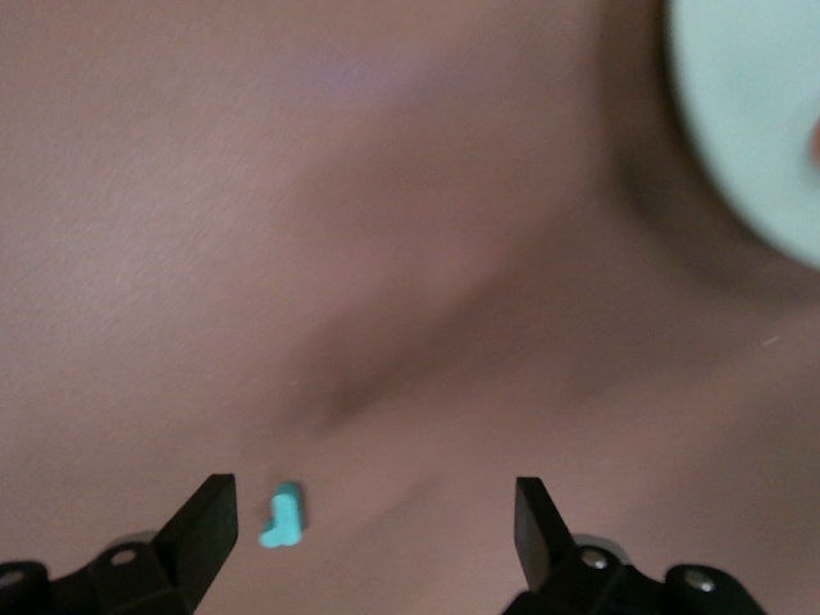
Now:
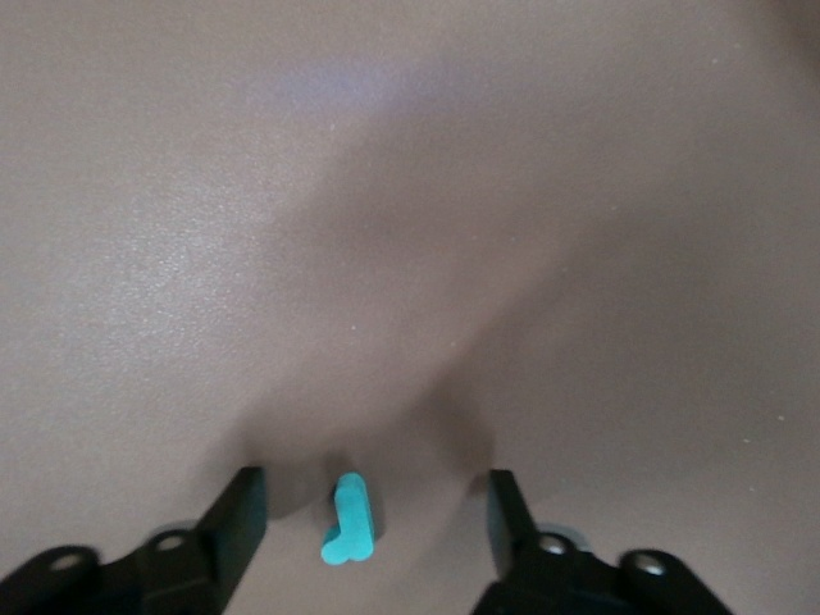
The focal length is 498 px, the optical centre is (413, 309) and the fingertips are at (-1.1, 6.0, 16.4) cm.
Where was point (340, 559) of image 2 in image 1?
[273, 544]
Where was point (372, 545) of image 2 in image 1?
[300, 533]
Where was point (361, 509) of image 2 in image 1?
[293, 510]
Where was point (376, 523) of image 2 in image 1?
[305, 517]
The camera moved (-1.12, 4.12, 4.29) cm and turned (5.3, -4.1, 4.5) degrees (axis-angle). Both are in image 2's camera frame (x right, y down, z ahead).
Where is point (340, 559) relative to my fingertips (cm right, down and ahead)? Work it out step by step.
Match in image 1: (273, 544)
Lens distortion: small
With the camera's turn undone = (273, 544) rotated by (-5.3, 4.1, -4.5) degrees = (326, 608)
Disparity in y = 608 - 559 = 49 px
Pixels from centre = 608 - 309 = 299 px
Depth = (focal length · move down - pixels from centre · move ahead) / disparity = (498 · 4.12 - 299 · 4.29) / 49 = (2051.76 - 1282.71) / 49 = 769.05 / 49 = 15.7 cm
Right of the camera = (x - centre x) · depth / focal length = (340 - 413) · 15.7 / 498 = -2.3 cm
Down from the camera = (y - centre y) · depth / focal length = (559 - 309) · 15.7 / 498 = 7.9 cm
From the fingertips = (right, down, depth) - fingertips = (-2.3, 7.9, 15.7) - (-1.1, 6.0, 16.4) = (-1.2, 1.9, -0.7) cm
Would the fingertips close on that exact spot? no
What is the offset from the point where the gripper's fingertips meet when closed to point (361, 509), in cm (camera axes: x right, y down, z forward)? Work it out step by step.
Match in image 1: (293, 510)
Lens distortion: small
With the camera's turn undone = (293, 510) rotated by (-5.3, 4.1, -4.5) degrees = (344, 570)
Disparity in y = 570 - 509 = 61 px
Pixels from centre = 570 - 309 = 261 px
Depth = (focal length · move down - pixels from centre · move ahead) / disparity = (498 · 4.12 - 261 · 4.29) / 61 = (2051.76 - 1119.69) / 61 = 932.07 / 61 = 15.3 cm
Right of the camera = (x - centre x) · depth / focal length = (361 - 413) · 15.3 / 498 = -1.6 cm
Down from the camera = (y - centre y) · depth / focal length = (509 - 309) · 15.3 / 498 = 6.1 cm
From the fingertips = (right, down, depth) - fingertips = (-1.6, 6.1, 15.3) - (-1.1, 6.0, 16.4) = (-0.5, 0.1, -1.1) cm
Would the fingertips close on that exact spot? yes
